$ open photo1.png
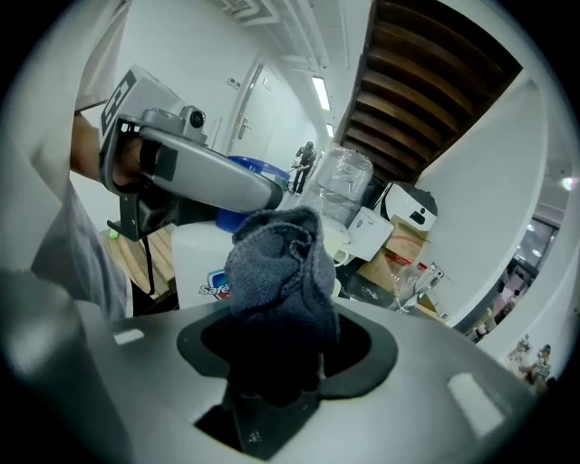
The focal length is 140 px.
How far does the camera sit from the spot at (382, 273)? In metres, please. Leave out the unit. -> 0.752
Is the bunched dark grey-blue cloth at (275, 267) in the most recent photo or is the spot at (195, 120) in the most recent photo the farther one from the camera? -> spot at (195, 120) in the most recent photo
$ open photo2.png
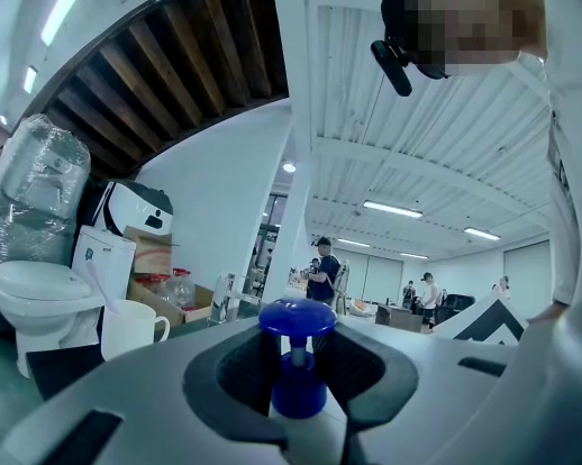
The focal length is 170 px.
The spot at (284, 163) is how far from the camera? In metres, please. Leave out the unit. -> 3.446
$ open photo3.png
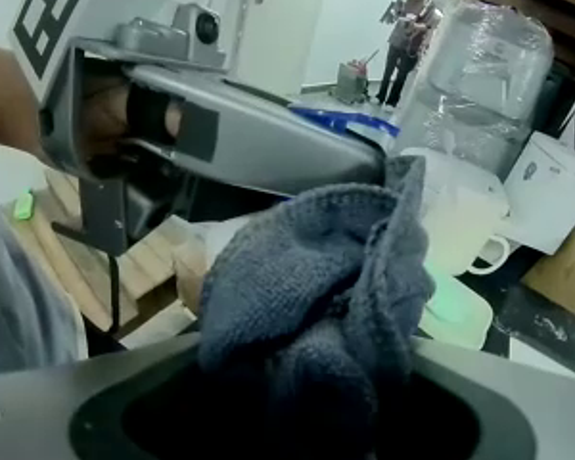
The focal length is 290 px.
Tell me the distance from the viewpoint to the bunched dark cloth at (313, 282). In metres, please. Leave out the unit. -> 0.075
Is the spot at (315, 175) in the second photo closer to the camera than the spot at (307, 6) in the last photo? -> No
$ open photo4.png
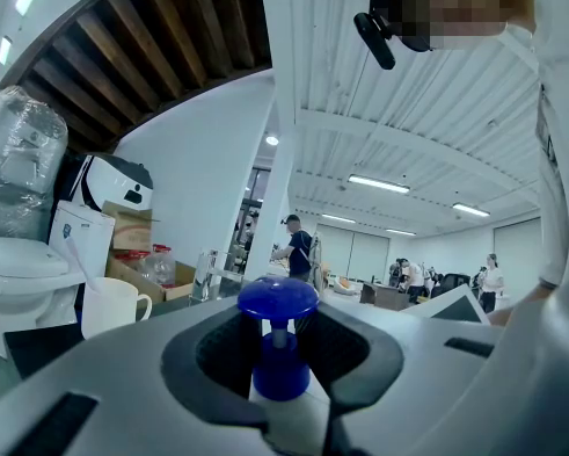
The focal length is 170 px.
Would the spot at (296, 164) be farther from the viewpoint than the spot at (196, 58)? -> Yes
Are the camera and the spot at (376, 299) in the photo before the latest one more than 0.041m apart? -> Yes
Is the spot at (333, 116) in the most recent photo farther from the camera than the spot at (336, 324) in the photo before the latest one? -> Yes
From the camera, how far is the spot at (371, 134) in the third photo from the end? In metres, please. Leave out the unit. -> 1.859
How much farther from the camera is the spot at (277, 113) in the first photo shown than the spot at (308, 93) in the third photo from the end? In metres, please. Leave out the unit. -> 0.736
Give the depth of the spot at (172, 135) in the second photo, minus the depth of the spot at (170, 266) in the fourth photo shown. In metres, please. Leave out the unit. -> 0.299
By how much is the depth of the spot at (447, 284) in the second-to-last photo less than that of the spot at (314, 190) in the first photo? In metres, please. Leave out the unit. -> 1.017
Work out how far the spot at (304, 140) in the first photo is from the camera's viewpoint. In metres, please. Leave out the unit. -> 3.578
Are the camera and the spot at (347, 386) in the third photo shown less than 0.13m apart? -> Yes
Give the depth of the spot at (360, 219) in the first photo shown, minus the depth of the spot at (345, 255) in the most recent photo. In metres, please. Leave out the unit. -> -3.810
